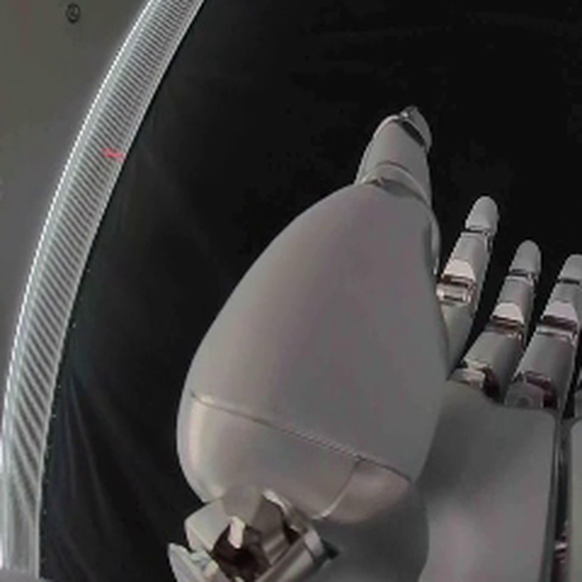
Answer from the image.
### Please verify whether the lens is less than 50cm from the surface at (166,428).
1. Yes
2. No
2. No

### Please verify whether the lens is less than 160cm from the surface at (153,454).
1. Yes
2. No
1. Yes

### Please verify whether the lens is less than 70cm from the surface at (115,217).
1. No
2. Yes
1. No

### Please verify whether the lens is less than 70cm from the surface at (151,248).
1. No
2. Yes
1. No

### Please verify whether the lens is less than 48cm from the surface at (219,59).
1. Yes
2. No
2. No

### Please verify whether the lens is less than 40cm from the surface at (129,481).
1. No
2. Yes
1. No

